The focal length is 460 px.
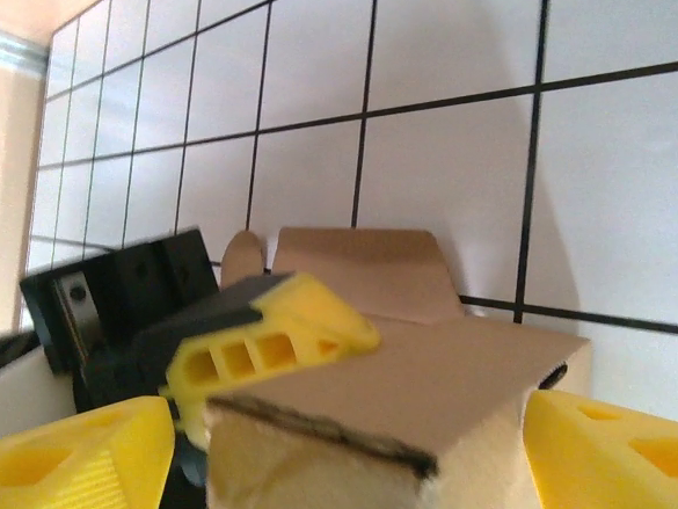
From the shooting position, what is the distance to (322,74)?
11.67 inches

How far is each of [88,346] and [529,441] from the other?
13.1cm

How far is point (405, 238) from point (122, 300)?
14.5 centimetres

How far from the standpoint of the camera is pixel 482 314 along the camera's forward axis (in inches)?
8.55

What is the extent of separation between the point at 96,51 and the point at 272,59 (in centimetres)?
34.6

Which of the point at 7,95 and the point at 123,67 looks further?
the point at 7,95

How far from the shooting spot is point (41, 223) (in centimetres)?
63.5

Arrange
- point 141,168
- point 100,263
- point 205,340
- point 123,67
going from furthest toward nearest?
1. point 123,67
2. point 141,168
3. point 100,263
4. point 205,340

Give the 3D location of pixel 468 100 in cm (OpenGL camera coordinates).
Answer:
(6.5, 7.8, -22.9)

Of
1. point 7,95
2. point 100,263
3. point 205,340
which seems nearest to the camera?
point 205,340

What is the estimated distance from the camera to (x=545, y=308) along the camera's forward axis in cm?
19.9

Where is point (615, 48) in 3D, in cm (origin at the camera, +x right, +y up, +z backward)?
(11.5, 8.6, -18.8)

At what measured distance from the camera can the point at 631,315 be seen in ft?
0.586

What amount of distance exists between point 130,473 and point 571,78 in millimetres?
215

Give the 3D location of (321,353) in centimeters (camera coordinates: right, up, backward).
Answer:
(-0.5, -2.9, -13.4)

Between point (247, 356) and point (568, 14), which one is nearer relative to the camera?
point (247, 356)

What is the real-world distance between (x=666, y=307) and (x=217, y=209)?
0.972ft

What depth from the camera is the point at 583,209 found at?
7.56 inches

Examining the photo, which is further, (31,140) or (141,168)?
(31,140)

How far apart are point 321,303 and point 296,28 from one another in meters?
0.247

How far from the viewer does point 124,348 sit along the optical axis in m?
0.140

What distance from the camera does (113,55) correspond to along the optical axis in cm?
51.4

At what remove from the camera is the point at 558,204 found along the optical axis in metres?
0.199
